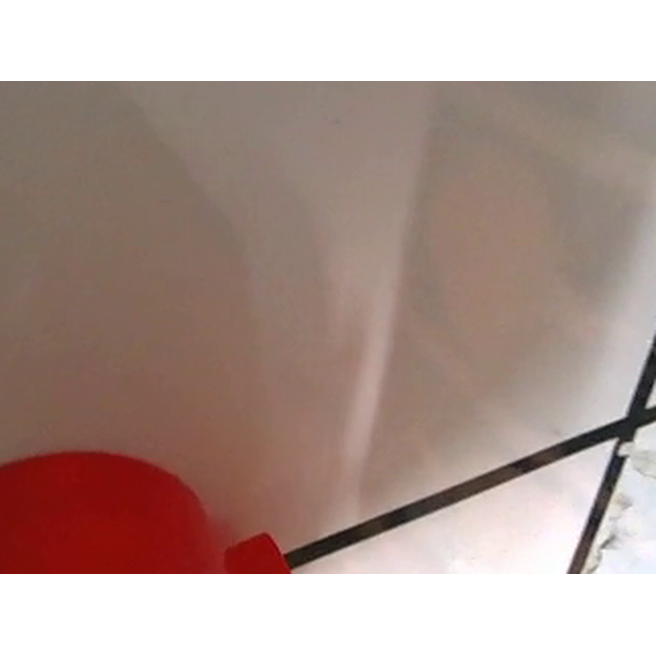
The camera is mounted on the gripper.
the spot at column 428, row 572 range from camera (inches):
5
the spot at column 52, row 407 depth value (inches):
3
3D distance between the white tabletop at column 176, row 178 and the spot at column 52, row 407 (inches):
1
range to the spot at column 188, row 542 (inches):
3
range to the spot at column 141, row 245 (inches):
3
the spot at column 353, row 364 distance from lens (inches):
3
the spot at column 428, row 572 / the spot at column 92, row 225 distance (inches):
3
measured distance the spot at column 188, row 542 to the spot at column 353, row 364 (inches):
1
